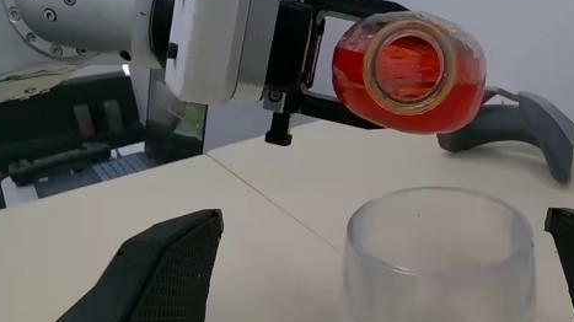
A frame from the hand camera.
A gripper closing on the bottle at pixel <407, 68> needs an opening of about 0.062 m.
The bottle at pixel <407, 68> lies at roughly 0.188 m from the camera.
